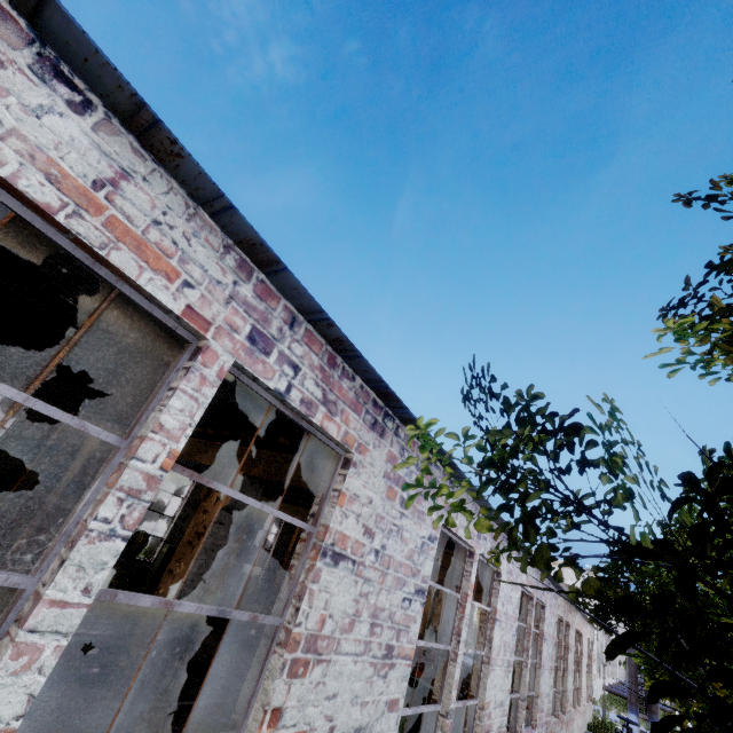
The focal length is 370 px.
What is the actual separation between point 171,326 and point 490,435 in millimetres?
2397

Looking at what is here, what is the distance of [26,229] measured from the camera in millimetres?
2779

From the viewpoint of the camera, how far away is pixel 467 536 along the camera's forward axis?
11.2ft

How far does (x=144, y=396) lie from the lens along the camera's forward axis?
20.9 ft

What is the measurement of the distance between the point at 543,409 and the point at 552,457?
15.0 inches

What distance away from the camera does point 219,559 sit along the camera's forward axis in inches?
231

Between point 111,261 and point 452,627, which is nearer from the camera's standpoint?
point 111,261

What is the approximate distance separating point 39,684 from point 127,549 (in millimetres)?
12482

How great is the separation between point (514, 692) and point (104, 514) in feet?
39.4

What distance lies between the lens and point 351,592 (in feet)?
12.4

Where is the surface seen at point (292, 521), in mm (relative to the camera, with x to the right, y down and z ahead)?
(-666, 1399, 3305)

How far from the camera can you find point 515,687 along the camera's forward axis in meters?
9.62

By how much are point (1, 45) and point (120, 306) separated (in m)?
1.98

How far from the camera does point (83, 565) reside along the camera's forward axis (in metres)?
1.95

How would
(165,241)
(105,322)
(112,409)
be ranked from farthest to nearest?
(112,409) → (105,322) → (165,241)

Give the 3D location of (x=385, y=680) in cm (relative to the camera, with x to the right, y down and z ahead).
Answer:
(22, 364, 424)

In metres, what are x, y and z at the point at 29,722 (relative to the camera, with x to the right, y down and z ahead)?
(-4.69, 4.94, 5.09)

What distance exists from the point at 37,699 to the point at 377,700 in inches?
219

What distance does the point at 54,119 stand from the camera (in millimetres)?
1887

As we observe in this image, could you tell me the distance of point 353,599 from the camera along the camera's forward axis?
12.5 feet

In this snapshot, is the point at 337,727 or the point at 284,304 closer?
the point at 284,304

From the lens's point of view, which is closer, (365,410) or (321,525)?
(321,525)

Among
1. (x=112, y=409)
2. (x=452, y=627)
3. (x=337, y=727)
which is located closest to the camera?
(x=337, y=727)
